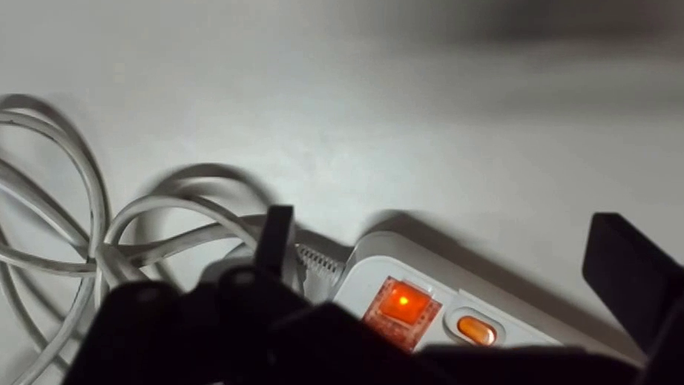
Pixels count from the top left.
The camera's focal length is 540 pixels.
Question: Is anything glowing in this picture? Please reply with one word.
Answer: Yes

Question: The large lit red switch at pixel column 403, row 303 and point column 125, row 383: which one is nearer to the camera?
Answer: point column 125, row 383

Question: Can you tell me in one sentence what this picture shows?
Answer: Dark gripper fingers frame a white power strip with lit orange-red switches, beside a loosely coiled white cable on a pale surface.

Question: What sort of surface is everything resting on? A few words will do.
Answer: A plain, pale surface

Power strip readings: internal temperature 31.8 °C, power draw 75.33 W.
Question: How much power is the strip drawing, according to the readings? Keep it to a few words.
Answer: 75.33 W

